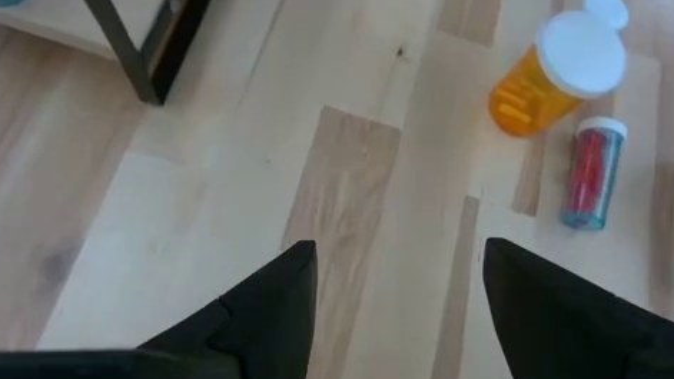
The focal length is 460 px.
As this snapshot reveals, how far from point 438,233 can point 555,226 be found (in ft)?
0.238

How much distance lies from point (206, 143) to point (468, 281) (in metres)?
0.156

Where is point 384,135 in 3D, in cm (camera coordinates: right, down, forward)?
(2.7, -3.1, 26.1)

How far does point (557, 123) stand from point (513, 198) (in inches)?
2.41

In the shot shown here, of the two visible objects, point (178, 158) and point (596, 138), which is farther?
point (596, 138)

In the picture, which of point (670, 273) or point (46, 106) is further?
point (670, 273)

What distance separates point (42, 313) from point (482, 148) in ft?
0.780

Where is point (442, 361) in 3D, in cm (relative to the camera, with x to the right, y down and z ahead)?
(5.4, 8.7, 23.3)

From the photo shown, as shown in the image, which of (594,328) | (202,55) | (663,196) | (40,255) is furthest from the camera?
(663,196)

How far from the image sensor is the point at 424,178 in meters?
0.258

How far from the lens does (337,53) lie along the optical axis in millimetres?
270

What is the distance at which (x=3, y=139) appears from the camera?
22.9 centimetres

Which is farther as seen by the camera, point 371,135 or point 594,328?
point 371,135

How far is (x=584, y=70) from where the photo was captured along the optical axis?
0.213 metres

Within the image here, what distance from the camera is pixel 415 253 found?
0.806 feet

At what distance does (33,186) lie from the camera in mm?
225

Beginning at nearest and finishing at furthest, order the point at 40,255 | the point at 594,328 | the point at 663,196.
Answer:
the point at 594,328, the point at 40,255, the point at 663,196

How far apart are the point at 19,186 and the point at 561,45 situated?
266 mm

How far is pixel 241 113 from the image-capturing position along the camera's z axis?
251 millimetres

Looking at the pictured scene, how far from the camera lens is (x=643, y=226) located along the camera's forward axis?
271 millimetres

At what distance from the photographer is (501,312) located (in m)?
0.094

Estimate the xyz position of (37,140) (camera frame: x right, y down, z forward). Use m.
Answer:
(-0.146, -0.024, 0.231)

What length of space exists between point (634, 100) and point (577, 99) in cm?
11.1
